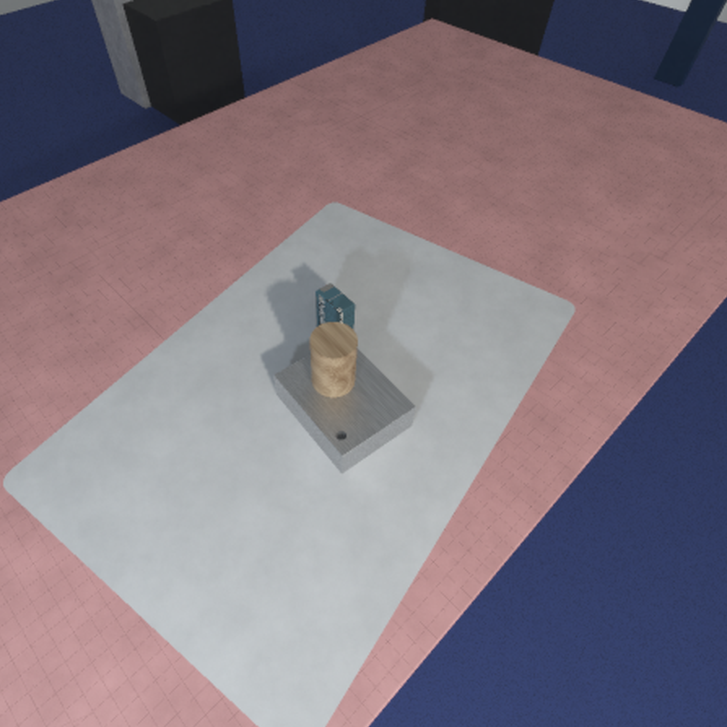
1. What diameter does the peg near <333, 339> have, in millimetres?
about 48mm
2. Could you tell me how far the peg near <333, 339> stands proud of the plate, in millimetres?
about 68mm
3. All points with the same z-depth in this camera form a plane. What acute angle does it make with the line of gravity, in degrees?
about 52°
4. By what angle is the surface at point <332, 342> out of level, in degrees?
about 0°
